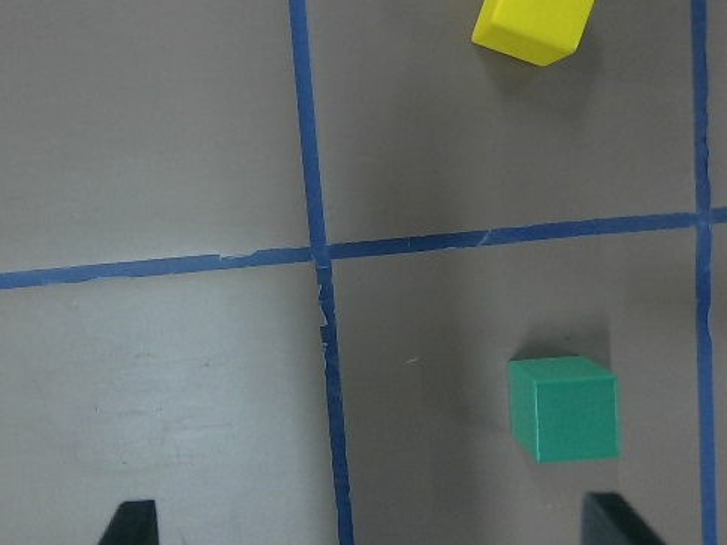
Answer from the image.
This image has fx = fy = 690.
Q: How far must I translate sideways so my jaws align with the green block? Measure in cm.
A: 13.0 cm right.
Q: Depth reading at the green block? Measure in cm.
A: Roughly 39.5 cm.
